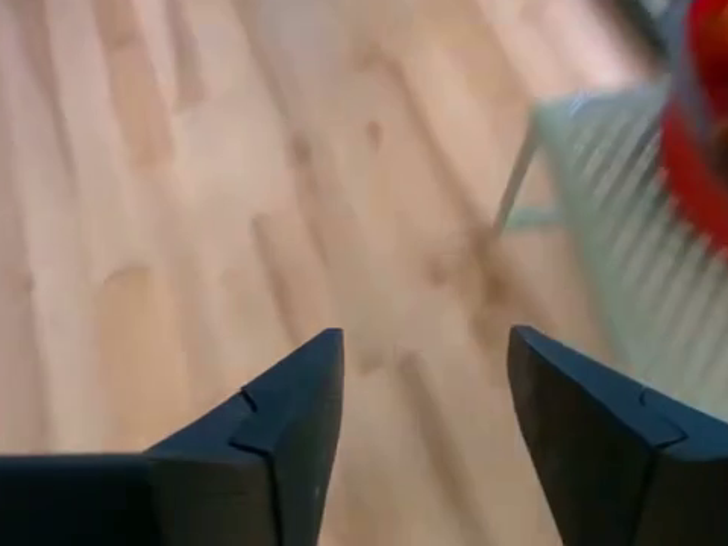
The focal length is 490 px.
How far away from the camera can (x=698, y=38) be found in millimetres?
195

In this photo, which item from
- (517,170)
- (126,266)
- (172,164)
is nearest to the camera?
(517,170)

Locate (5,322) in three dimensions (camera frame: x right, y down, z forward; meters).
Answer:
(-0.277, 0.038, 0.395)

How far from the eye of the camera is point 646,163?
0.26 metres

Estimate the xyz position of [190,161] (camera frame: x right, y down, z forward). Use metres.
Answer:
(-0.150, -0.097, 0.435)

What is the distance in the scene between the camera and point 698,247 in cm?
24.2

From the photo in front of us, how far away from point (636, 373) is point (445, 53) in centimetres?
35.1

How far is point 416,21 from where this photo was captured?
0.48 meters

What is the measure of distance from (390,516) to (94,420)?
0.22 m

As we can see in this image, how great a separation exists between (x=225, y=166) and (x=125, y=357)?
17.5 centimetres

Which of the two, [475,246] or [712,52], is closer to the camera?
[712,52]

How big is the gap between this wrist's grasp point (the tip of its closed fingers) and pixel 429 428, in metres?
0.26

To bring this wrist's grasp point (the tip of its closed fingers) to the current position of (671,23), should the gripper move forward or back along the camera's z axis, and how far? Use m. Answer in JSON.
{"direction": "forward", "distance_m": 0.088}

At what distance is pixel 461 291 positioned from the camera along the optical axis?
1.252 ft

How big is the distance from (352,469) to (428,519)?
6.1 centimetres

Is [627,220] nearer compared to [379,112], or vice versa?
[627,220]

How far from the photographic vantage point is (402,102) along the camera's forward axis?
0.44 meters

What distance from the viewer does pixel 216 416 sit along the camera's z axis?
0.228 feet

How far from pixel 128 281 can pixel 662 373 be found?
374mm

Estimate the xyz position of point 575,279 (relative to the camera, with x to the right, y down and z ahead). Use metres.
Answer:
(0.167, 0.005, 0.379)

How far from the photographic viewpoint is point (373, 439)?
349 millimetres

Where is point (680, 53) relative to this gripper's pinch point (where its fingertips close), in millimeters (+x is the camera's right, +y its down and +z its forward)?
(109, -105, 79)

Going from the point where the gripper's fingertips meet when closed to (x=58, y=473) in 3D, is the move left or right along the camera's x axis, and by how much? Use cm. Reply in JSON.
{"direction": "left", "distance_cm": 3.8}

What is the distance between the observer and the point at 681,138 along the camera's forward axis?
21.7cm

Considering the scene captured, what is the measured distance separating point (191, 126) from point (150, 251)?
12.1 centimetres

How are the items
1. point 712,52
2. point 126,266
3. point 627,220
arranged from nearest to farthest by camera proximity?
point 712,52 → point 627,220 → point 126,266

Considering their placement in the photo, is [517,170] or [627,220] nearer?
[627,220]
